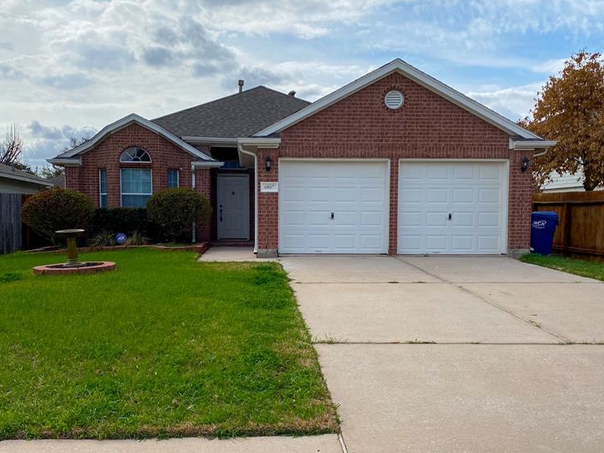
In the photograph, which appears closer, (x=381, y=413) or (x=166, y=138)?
(x=381, y=413)

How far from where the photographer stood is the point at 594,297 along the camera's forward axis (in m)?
7.92

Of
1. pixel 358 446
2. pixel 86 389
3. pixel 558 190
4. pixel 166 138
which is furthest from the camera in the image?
pixel 558 190

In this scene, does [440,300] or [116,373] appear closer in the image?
[116,373]

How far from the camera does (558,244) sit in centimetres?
1499

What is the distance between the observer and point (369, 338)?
217 inches

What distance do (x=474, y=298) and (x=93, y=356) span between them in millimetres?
5474

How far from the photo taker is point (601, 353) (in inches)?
202

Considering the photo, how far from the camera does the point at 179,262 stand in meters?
10.8

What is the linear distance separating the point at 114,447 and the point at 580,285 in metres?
8.43

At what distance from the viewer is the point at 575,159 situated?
61.0ft

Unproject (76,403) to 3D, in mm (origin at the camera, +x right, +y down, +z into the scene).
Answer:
(-1591, 1252, 3503)

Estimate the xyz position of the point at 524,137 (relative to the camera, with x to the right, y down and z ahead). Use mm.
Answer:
(5378, -2152, 12795)

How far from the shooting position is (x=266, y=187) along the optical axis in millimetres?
12378

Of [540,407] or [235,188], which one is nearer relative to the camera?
[540,407]

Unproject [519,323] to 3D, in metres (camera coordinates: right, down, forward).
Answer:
(2.59, 1.16, 6.23)

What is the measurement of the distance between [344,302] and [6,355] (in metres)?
4.31

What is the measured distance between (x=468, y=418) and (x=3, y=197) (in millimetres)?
15161

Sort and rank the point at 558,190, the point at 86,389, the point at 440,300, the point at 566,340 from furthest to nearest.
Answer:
the point at 558,190, the point at 440,300, the point at 566,340, the point at 86,389

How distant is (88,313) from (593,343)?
563 centimetres

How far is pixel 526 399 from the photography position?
3.96 metres

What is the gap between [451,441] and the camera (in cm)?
325

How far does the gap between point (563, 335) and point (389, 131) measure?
7784 millimetres
